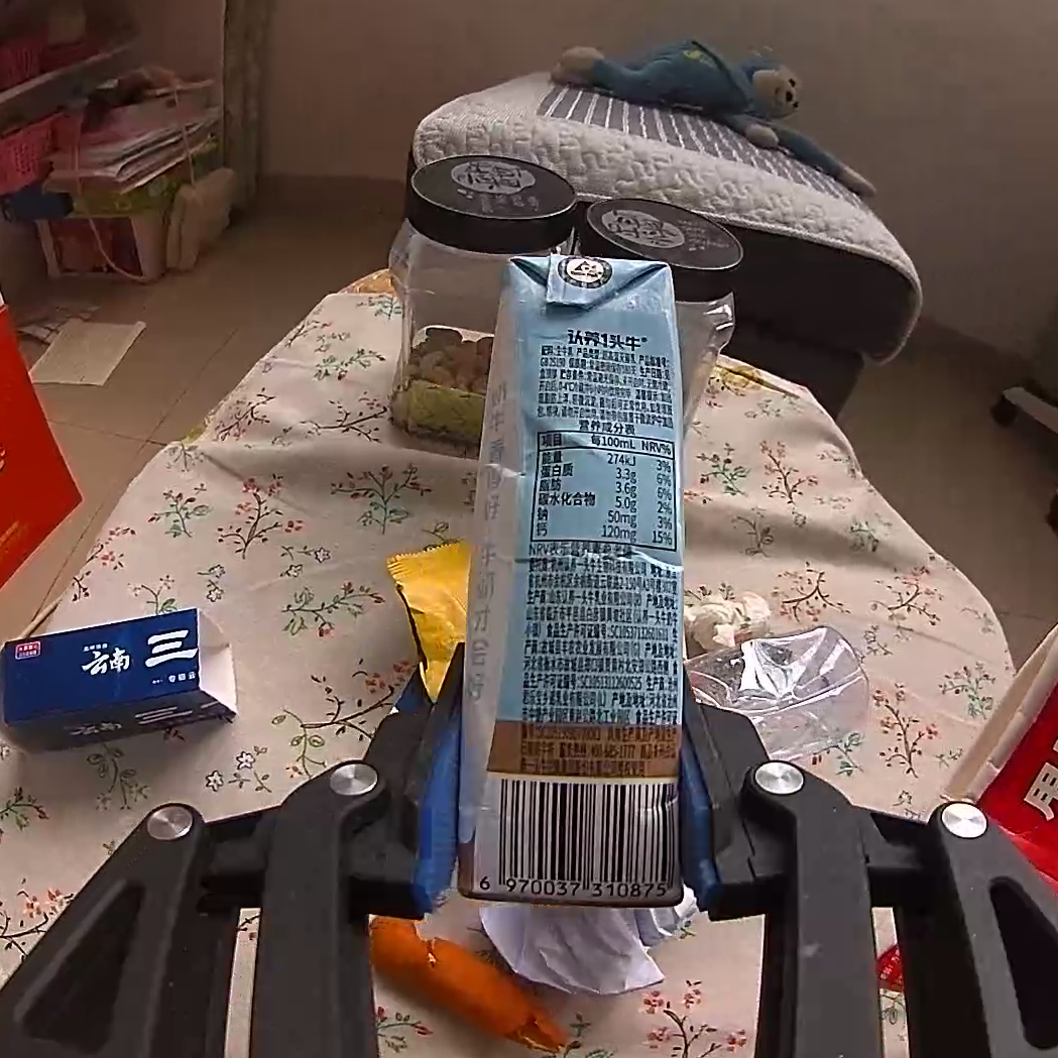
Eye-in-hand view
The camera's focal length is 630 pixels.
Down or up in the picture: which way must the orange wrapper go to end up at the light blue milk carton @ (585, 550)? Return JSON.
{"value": "up"}

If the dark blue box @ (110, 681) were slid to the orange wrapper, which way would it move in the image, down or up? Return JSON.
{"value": "down"}

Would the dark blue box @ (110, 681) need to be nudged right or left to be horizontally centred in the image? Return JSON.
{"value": "right"}

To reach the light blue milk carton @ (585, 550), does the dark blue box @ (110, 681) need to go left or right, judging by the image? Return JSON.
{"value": "right"}

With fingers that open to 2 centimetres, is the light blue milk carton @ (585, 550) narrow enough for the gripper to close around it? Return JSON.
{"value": false}

